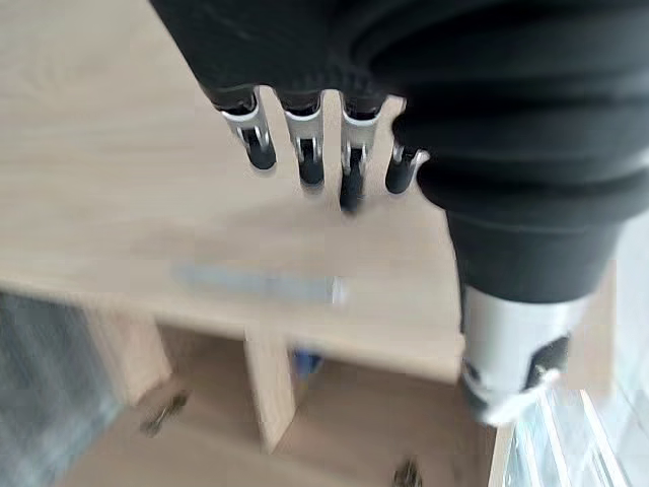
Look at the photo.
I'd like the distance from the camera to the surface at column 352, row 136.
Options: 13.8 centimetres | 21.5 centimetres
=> 13.8 centimetres
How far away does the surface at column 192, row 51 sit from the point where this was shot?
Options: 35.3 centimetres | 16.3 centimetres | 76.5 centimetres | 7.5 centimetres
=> 7.5 centimetres
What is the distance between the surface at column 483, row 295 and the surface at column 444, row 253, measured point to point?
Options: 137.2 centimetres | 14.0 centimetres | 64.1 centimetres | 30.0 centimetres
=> 14.0 centimetres
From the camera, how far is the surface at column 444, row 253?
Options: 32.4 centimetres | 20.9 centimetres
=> 20.9 centimetres
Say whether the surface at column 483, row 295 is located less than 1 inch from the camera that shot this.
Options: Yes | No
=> No
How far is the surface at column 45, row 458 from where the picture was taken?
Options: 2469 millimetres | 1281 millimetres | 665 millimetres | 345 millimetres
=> 665 millimetres
